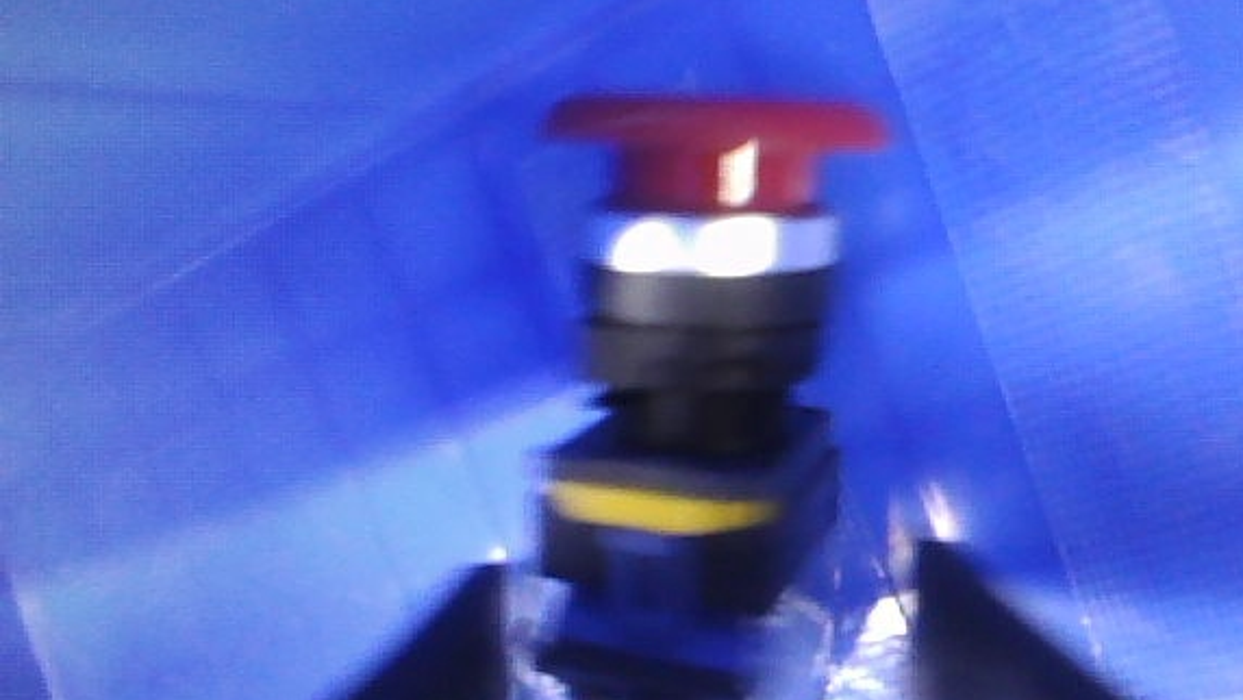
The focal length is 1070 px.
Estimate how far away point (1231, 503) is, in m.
0.13
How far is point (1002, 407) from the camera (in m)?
0.14
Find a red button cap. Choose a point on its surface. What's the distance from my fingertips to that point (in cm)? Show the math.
Where the fingertips would meet: pixel (716, 631), depth ≈ 11.7 cm
Red button cap: pixel (707, 155), depth ≈ 11.1 cm
Forward = object depth - fingertip depth = 11.1 - 11.7 = -0.6 cm
Right of the fingertips ≈ -0.1 cm
Down from the fingertips ≈ -5.1 cm
Total distance = √(forward² + right² + down²) = √((-0.6)² + (-0.1)² + (-5.1)²) = 5.1 cm
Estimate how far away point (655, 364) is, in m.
0.12
